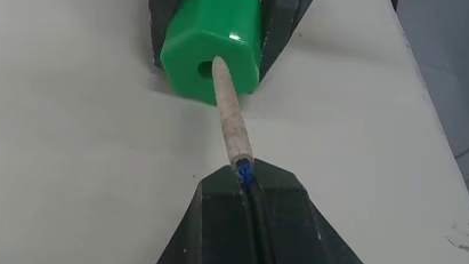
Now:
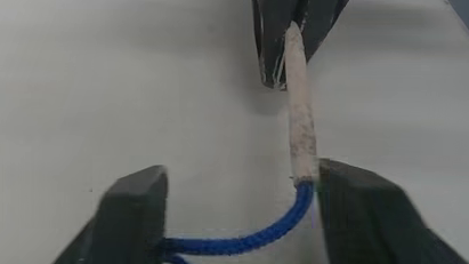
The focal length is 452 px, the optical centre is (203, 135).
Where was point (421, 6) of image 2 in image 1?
[383, 47]
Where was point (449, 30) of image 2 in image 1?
[401, 70]
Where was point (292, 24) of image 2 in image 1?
moved
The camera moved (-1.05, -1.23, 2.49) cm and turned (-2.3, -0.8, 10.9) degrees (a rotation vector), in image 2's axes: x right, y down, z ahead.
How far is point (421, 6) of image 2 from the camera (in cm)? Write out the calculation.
Same point in image 1: (383, 47)
Lens distortion: small
With the camera's turn undone = (383, 47) rotated by (2.3, 0.8, -10.9) degrees = (370, -6)
Disparity in x = 370 - 421 = -51 px
Pixels from centre = 370 - 203 = 167 px
Depth = (focal length · move right - pixels from centre · move ahead) / disparity = (452 · (-1.05) - 167 · 2.49) / (-51) = (-474.6 - 415.83) / (-51) = -890.43 / (-51) = 17.5 cm
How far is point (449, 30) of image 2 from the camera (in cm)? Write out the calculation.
Same point in image 1: (401, 70)
Lens distortion: small
With the camera's turn undone = (401, 70) rotated by (2.3, 0.8, -10.9) degrees = (392, 13)
Disparity in x = 392 - 449 = -57 px
Pixels from centre = 392 - 203 = 189 px
Depth = (focal length · move right - pixels from centre · move ahead) / disparity = (452 · (-1.05) - 189 · 2.49) / (-57) = (-474.6 - 470.61) / (-57) = -945.21 / (-57) = 16.6 cm
